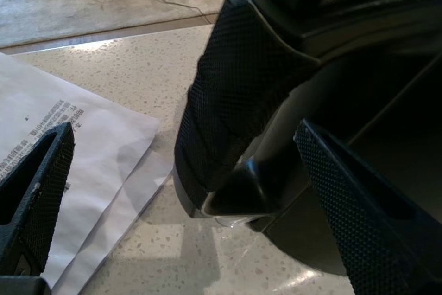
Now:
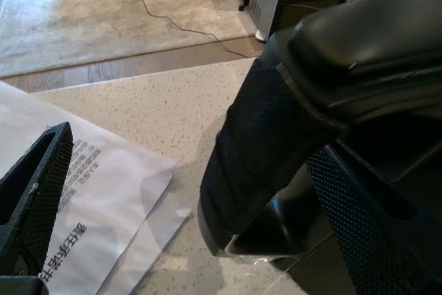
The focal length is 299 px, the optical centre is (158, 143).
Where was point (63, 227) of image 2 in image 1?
hidden
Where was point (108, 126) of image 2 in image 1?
[91, 87]
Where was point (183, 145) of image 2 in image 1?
[166, 105]
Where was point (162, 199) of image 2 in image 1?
[145, 157]
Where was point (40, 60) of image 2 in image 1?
[18, 34]
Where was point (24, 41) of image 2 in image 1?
[1, 13]
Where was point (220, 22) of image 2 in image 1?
out of view
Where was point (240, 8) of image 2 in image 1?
out of view
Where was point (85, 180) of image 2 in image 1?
hidden
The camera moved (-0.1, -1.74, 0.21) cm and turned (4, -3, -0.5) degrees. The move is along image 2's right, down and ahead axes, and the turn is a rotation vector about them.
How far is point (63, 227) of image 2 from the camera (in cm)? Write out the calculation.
In image 1: hidden, so can't triangulate
Depth by eye ≈ 23.4 cm
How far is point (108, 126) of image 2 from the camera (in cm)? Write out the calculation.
In image 1: (91, 87)
Lens distortion: small
Corrected for the turn = (91, 87) rotated by (-4, 3, 0.5) degrees = (108, 108)
Parallax in y = 108 - 126 = -18 px
Pixels from centre = 108 - 143 = -35 px
Depth = (focal length * move down - pixels from centre * move ahead) / parallax = (299 * (-1.74) - (-35) * 0.21) / (-18) = (-520.26 - (-7.35)) / (-18) = -512.91 / (-18) = 28.5 cm
